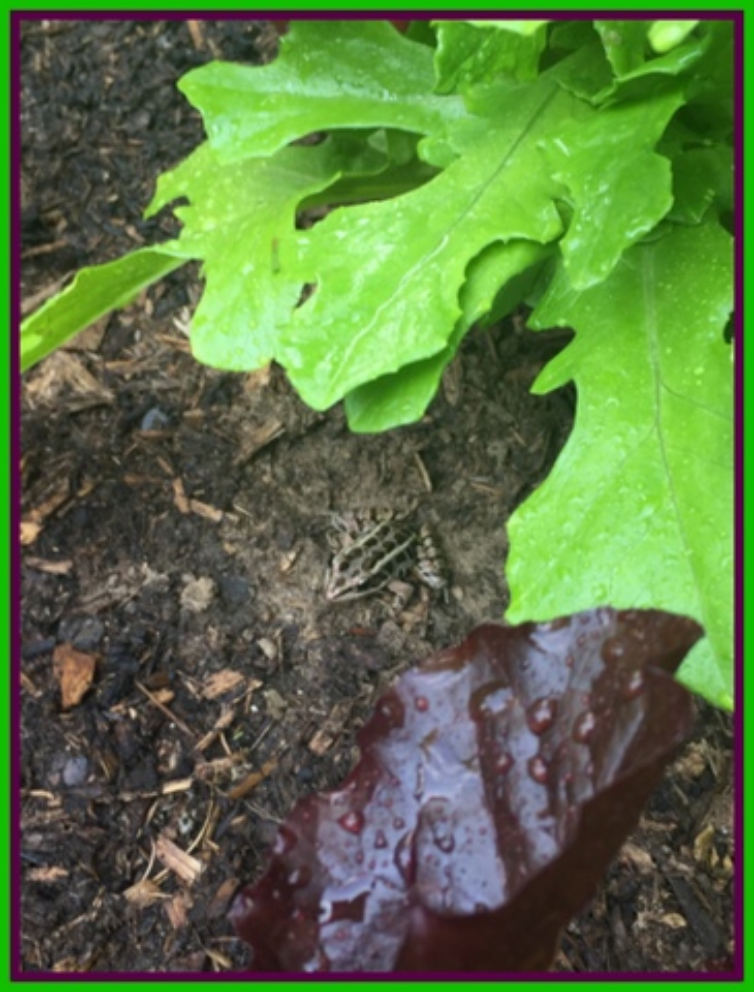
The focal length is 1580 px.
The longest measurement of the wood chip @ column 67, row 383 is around 1.1 in.
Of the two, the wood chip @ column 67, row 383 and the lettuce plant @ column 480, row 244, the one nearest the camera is the lettuce plant.
